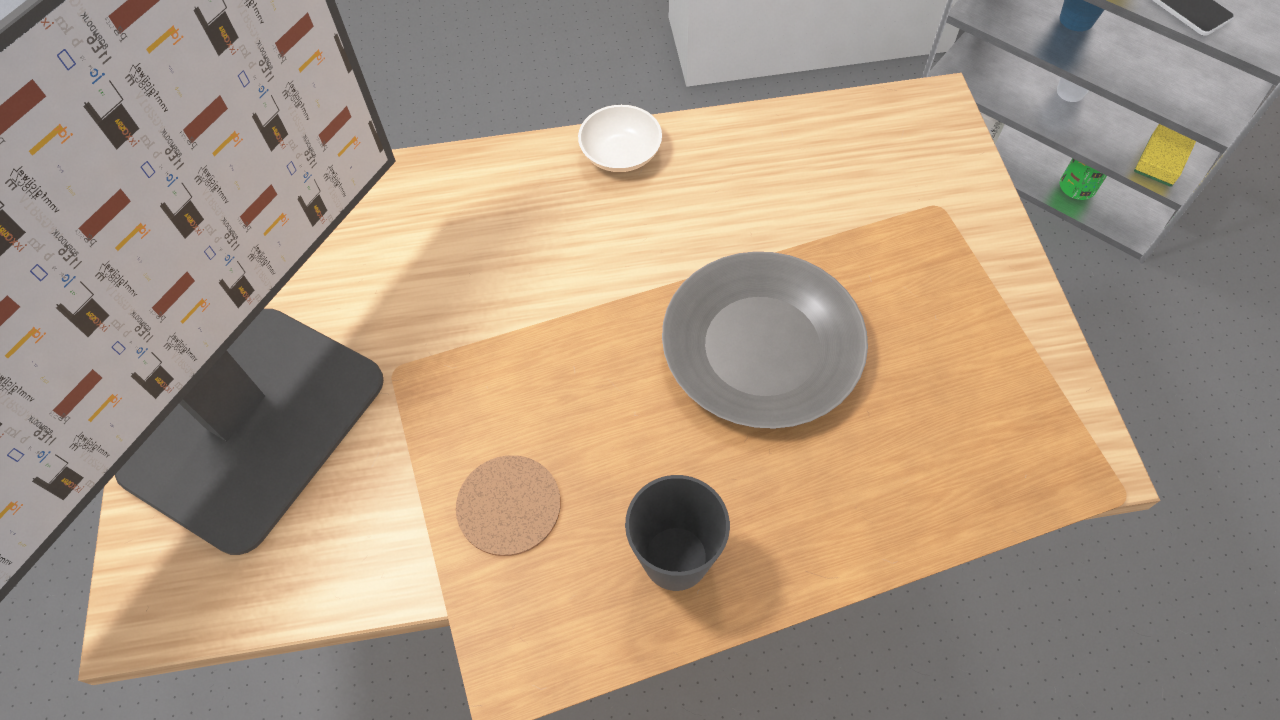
- I need to know which is nearer the camera, the bowl at pixel (620, 138) or the coaster at pixel (508, 505).
= coaster
- Tell me how far into the scene the monitor at pixel (172, 259) sits, measured from the camera. Measure in millimetres. Just the number.
= 685
- distance from camera to the spot at (154, 425)? Measure in millimetres. Just the number.
= 746
- What is the distance between the camera and the spot at (286, 432)? Measure in millimetres. Just the number.
= 858
- Based on this photo, what's the distance between the spot at (214, 328) and the monitor at pixel (172, 259)? Measure in millimetres. Just the number.
= 89
